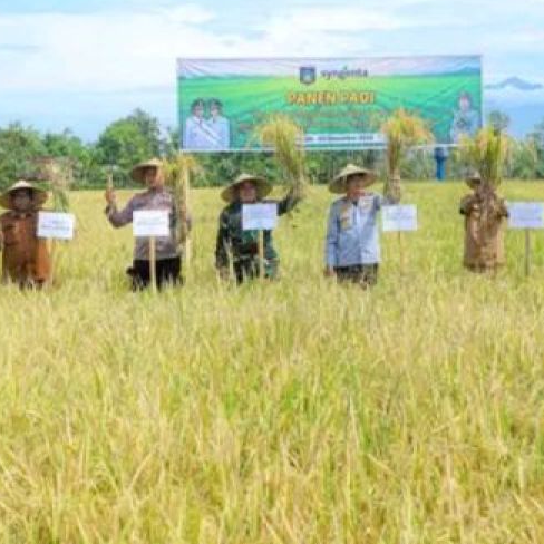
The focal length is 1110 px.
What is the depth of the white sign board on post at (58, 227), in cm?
842.2
